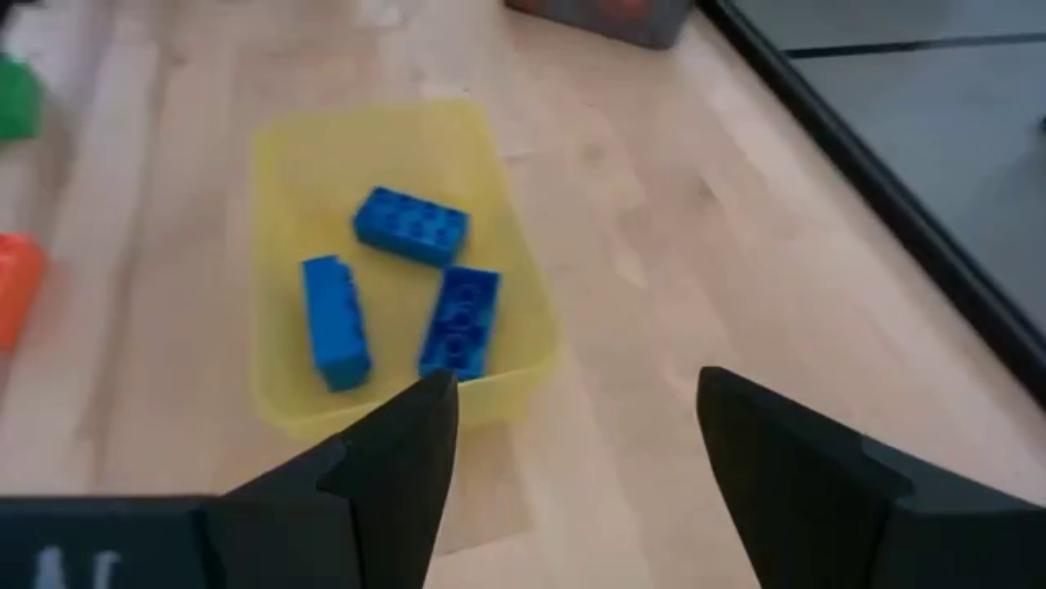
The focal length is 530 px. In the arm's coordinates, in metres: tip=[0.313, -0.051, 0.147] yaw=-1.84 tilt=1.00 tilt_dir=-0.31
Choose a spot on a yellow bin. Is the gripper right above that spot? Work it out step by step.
Yellow bin: at (288, 148)
Spot straight below the gripper: (526, 549)
Offset right in the image ≈ -0.137 m
Offset up in the image ≈ 0.193 m
Image right, in the arm's axes = (cos(yaw), sin(yaw)) = (cos(-1.84), sin(-1.84)) = (-0.266, -0.964)
Image up, in the arm's axes = (-sin(yaw), cos(yaw)) = (0.964, -0.266)
Move = offset right · image right + offset up · image up = -0.137 · (-0.266, -0.964) + 0.193 · (0.964, -0.266) = (0.222, 0.081) m
Goal = tip + move = (0.313, -0.051) + (0.222, 0.081) = (0.535, 0.030) m
Length of the move = √(0.222² + 0.081²) = 0.236 m
Lined up (within 0.02 m)? 0.236 ≥ 0.02, so no
